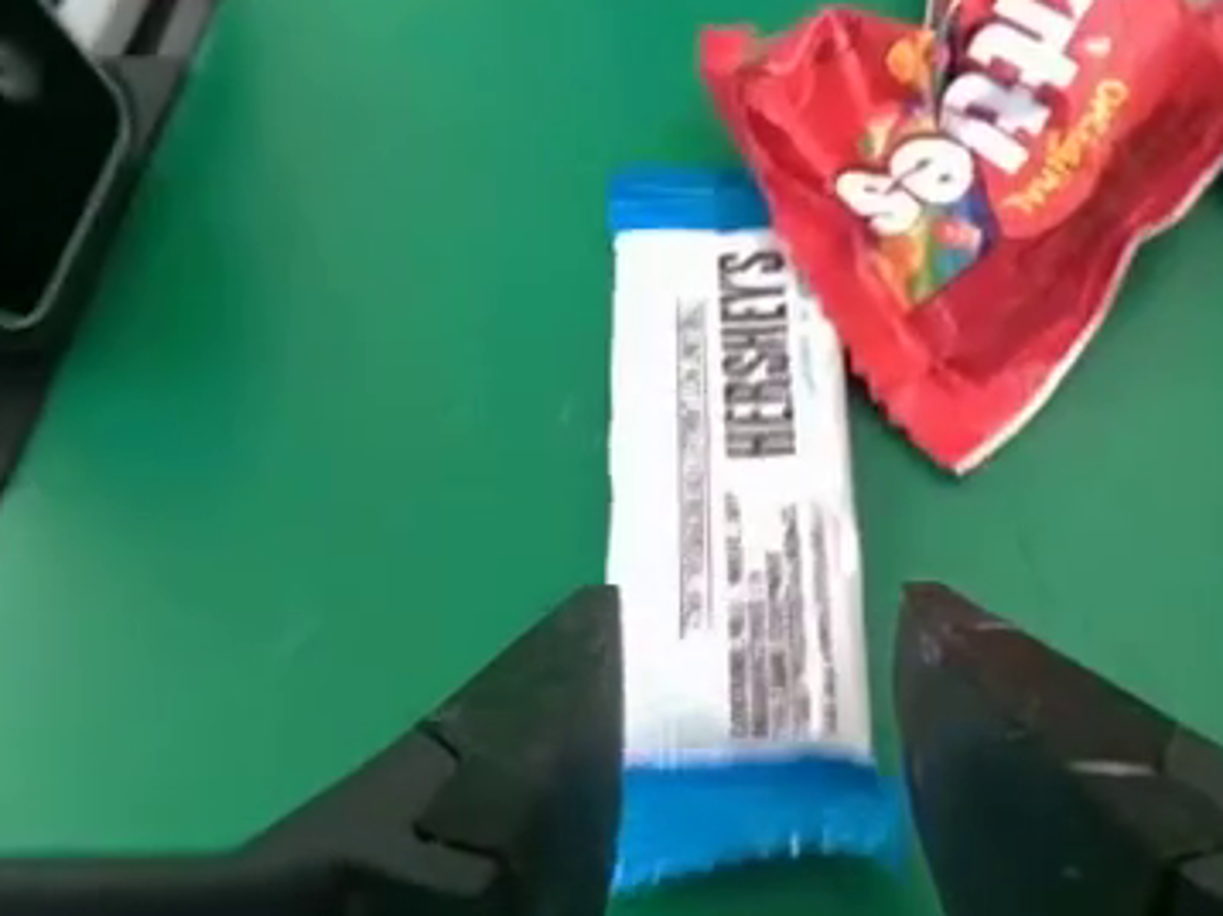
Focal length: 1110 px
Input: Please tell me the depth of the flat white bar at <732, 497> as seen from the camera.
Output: I'd estimate 133 millimetres.
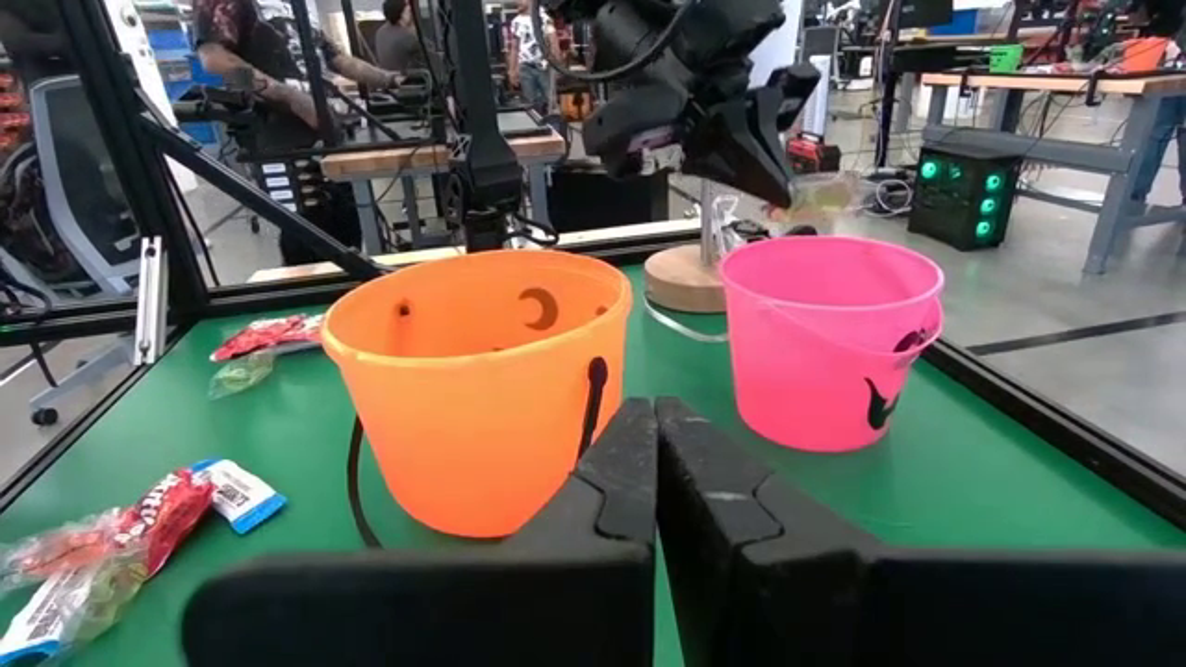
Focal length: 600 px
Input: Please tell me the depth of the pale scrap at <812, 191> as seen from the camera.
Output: I'd estimate 401 millimetres.
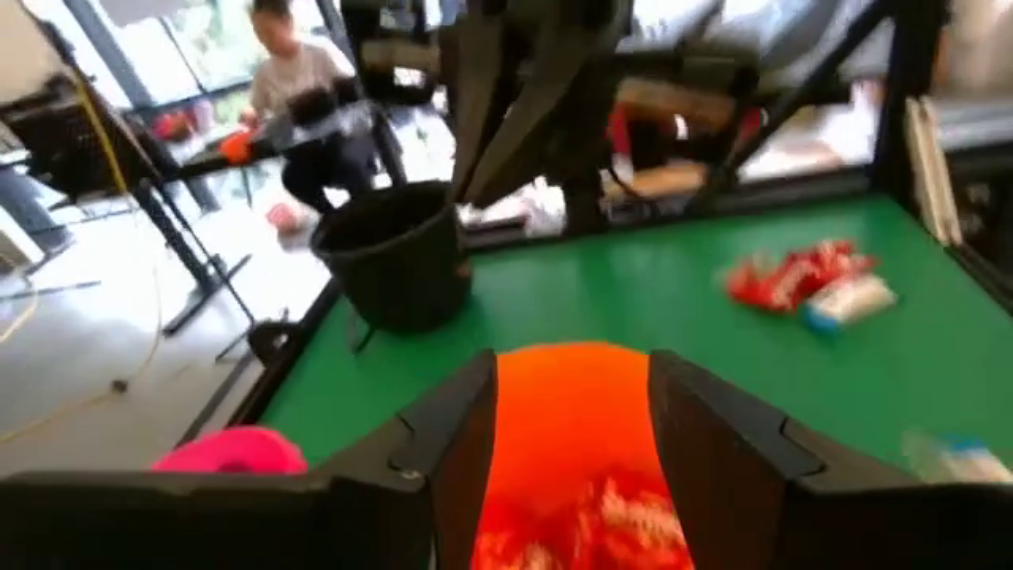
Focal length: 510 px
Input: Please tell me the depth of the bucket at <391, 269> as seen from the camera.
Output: I'd estimate 531 millimetres.
